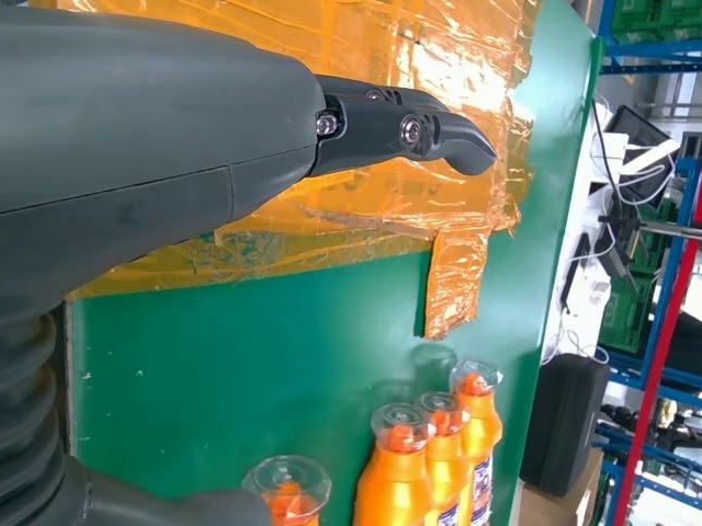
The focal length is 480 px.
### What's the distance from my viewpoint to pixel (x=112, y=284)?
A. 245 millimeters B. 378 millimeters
A. 245 millimeters

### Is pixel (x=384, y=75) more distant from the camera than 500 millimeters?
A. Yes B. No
B. No

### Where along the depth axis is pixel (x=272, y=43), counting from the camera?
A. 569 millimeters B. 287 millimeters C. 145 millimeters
B. 287 millimeters

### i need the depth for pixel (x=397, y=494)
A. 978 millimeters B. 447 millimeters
B. 447 millimeters

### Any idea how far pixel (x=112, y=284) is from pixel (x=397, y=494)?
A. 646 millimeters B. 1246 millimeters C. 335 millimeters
C. 335 millimeters

